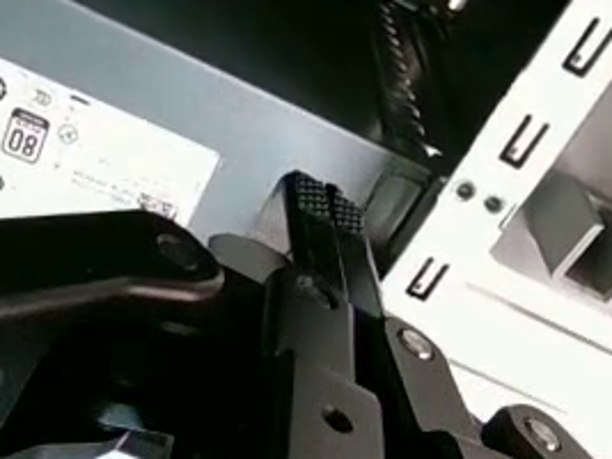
less depth (pixel x=14, y=237 vs pixel x=315, y=102) = pixel x=14, y=237
less depth (pixel x=365, y=69 vs pixel x=312, y=439) = pixel x=312, y=439
less depth (pixel x=532, y=51 vs pixel x=489, y=366) = pixel x=532, y=51
depth at pixel x=399, y=191 = 21 centimeters
